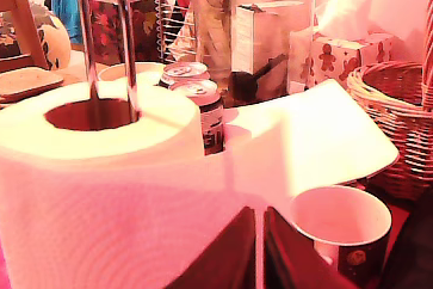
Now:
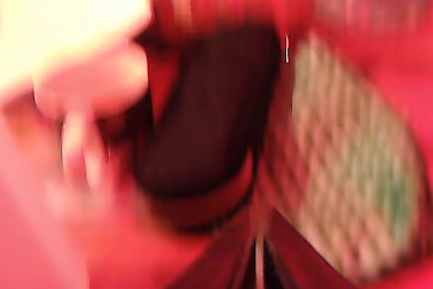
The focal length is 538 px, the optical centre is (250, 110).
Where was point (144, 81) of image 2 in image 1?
[389, 230]
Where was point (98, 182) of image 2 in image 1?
out of view
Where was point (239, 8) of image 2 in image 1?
out of view
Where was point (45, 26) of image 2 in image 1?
[293, 154]
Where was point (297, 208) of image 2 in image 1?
out of view
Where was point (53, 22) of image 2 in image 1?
[300, 151]
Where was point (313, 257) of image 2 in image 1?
on the gripper
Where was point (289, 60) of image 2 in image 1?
out of view
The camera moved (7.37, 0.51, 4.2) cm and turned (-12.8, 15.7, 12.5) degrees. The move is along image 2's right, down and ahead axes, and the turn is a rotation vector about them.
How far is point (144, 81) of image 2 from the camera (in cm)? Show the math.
Match in image 1: (389, 230)
Lens distortion: small
With the camera's turn undone = (389, 230) rotated by (12.8, -15.7, -12.5) degrees = (246, 91)
Disparity in x = 246 - 144 = 102 px
Pixels from centre = 246 - 250 = -4 px
Depth = (focal length × move right - pixels from centre × move ahead) / disparity = (538 × 7.37 - (-4) × 4.2) / 102 = (3965.06 - (-16.8)) / 102 = 3981.86 / 102 = 39.0 cm
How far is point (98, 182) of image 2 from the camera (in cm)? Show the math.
Match in image 1: out of view, so can't triangulate
Depth ≈ 40.1 cm
